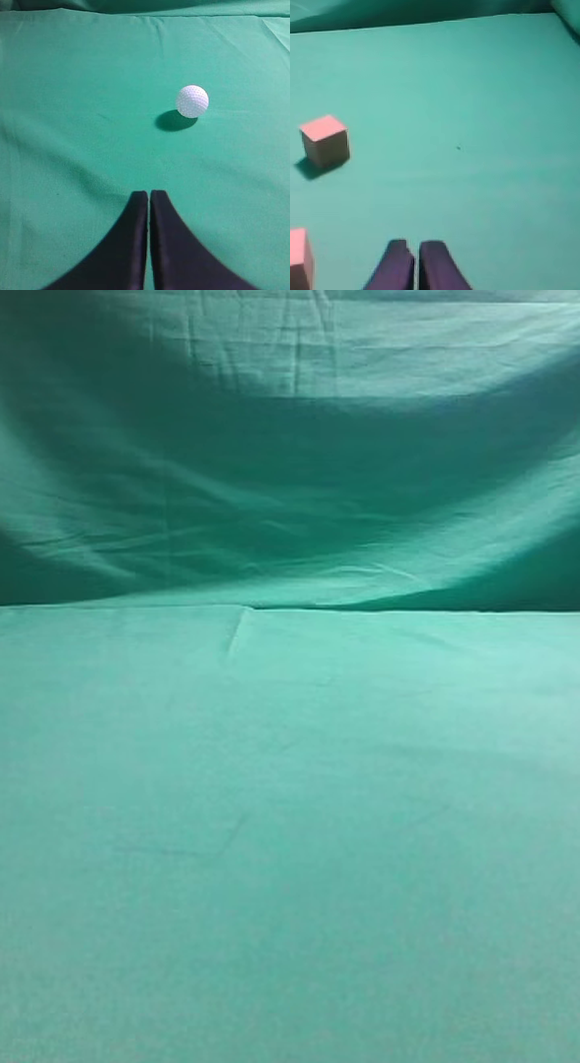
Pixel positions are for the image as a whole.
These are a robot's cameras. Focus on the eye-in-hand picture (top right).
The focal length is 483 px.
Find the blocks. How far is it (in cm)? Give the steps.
Location: (326, 140)
Edges: (318, 119), (334, 165)
Span in pixels = √((334 - 318)² + (165 - 119)²) = 49 px
Actual span ≈ 4.2 cm
Distance from the camera = focal length · actual span / span in pixels = 483 · 4.2 / 49 = 41.4 cm
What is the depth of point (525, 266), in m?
0.30
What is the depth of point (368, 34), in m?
0.66
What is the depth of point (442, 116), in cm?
46.6
